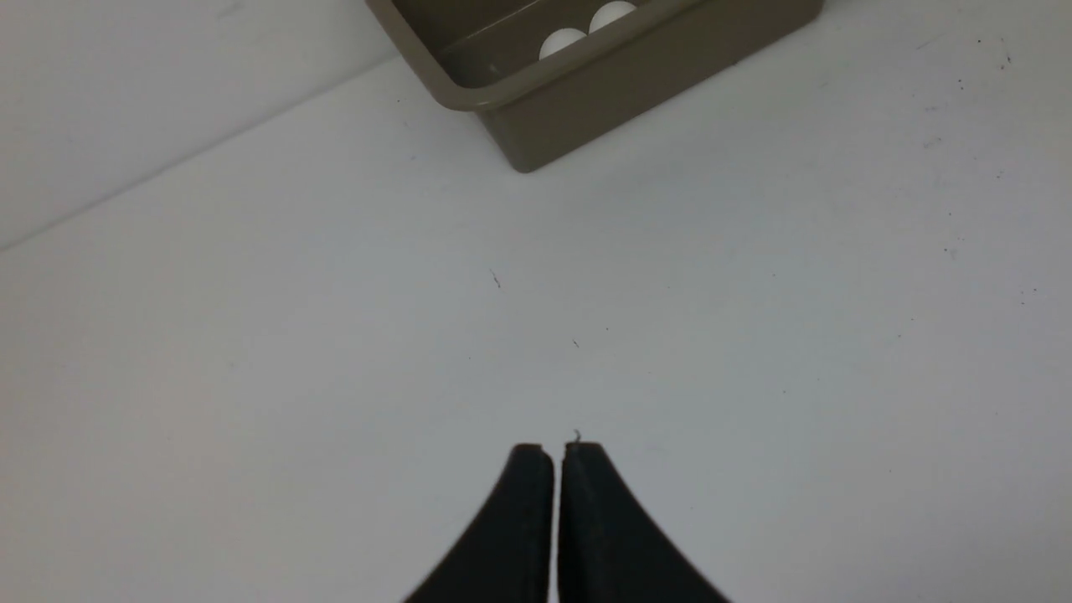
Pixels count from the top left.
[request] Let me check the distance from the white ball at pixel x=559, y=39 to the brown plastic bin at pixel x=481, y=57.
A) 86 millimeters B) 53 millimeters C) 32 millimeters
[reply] A) 86 millimeters
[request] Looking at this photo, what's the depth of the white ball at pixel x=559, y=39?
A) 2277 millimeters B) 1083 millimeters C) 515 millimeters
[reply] C) 515 millimeters
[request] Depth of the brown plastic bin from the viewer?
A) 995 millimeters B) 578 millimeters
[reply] B) 578 millimeters
